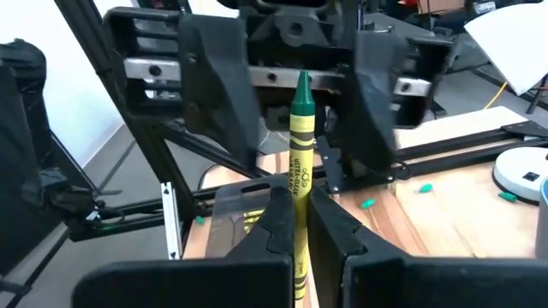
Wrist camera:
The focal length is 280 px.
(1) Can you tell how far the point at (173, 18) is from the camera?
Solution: About 130 mm
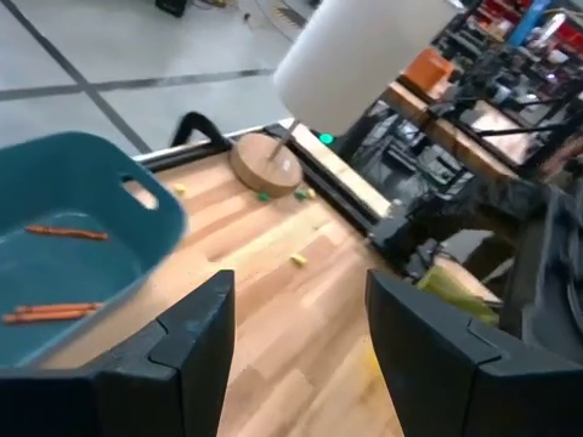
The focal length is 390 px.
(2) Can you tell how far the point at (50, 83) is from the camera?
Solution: About 2014 mm
